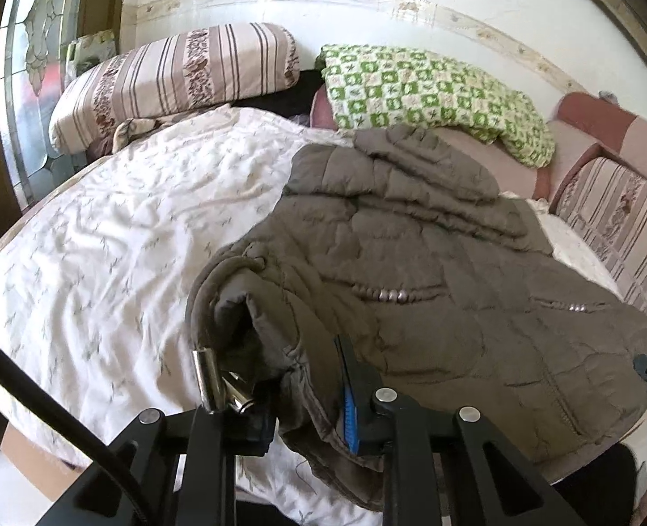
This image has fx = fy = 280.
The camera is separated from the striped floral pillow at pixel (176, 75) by 51.3 centimeters.
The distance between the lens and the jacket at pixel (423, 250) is 31.0 centimeters.
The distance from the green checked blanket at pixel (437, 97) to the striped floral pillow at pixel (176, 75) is 66.1 centimeters.
